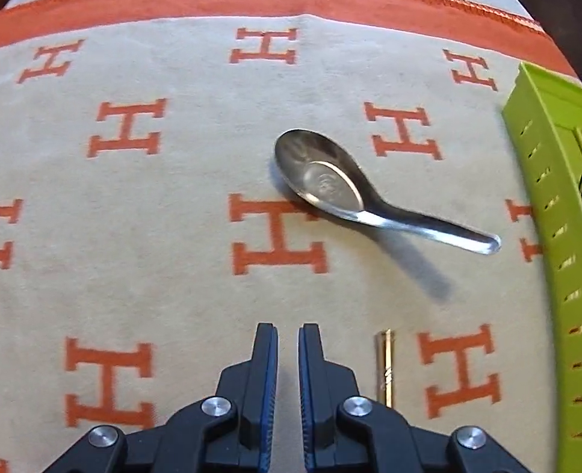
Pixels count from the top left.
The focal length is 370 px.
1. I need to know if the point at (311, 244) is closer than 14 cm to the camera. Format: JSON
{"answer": false}
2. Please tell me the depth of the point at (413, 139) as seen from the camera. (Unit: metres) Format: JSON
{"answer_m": 0.225}
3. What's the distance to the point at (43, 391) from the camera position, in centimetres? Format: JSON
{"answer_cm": 14.2}
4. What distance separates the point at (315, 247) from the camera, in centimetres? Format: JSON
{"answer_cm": 18.8}
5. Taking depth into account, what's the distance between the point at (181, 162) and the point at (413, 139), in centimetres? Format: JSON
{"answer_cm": 14.5}
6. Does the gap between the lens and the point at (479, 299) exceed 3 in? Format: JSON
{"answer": true}
